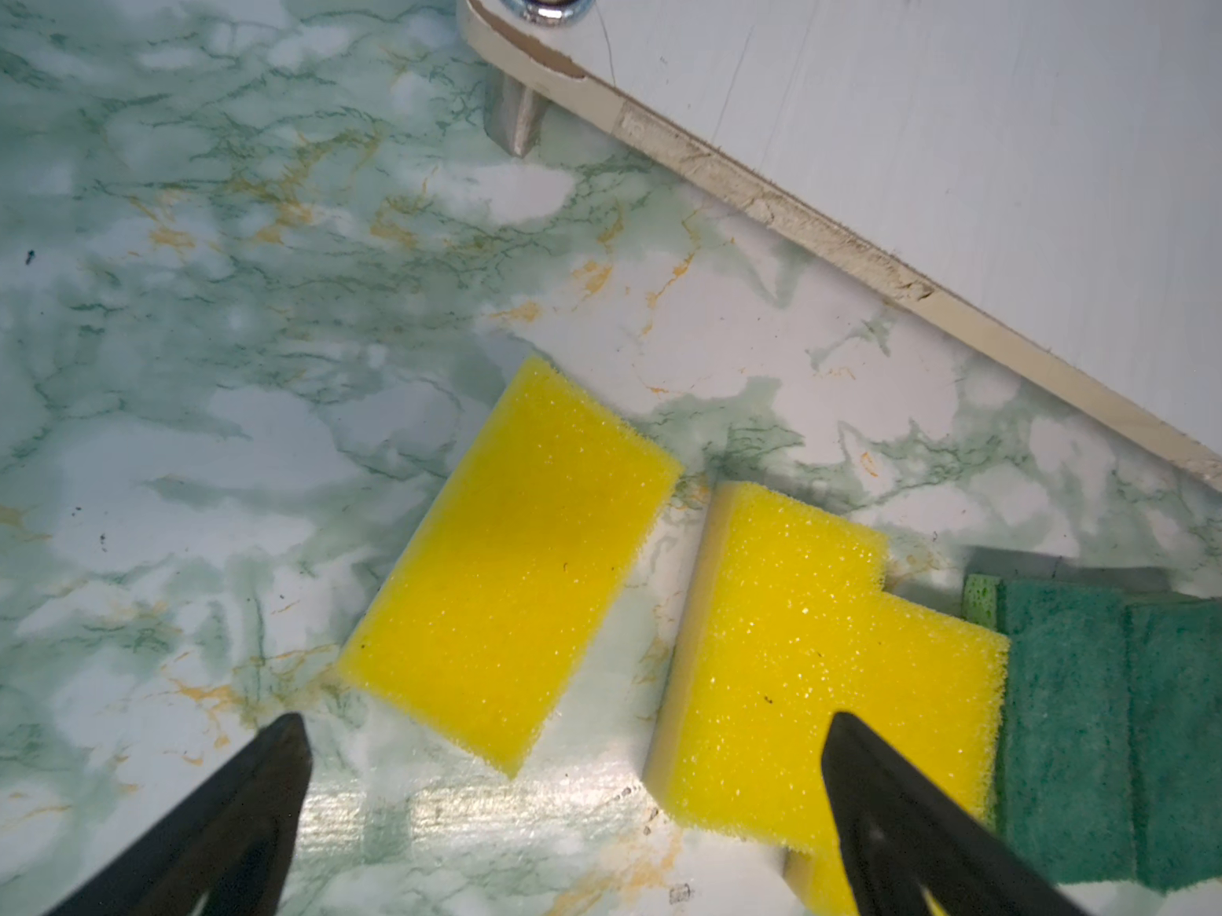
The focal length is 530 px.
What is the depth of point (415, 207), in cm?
19.9
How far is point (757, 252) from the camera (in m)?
0.234
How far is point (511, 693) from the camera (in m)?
0.174
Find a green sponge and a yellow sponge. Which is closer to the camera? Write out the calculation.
Green sponge: pixel (1187, 715), depth ≈ 24.5 cm
Yellow sponge: pixel (501, 587), depth ≈ 17.7 cm
Comparison: 17.7 < 24.5
Answer: yellow sponge
